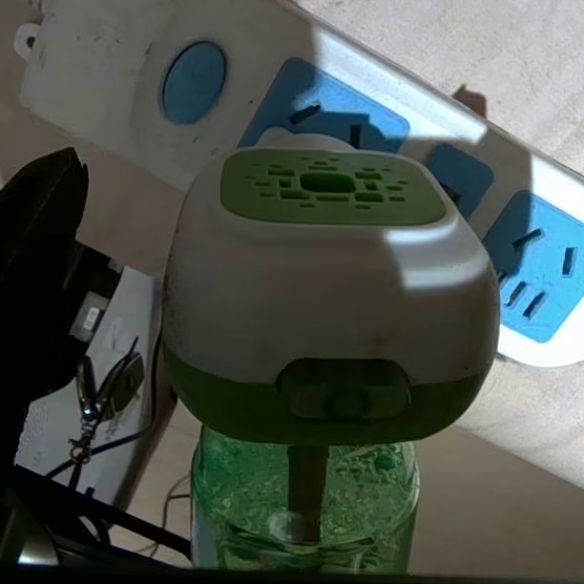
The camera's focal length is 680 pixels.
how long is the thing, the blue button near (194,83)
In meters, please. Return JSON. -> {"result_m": 0.02}
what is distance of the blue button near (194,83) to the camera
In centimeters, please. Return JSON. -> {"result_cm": 16}
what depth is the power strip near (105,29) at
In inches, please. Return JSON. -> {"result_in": 6}
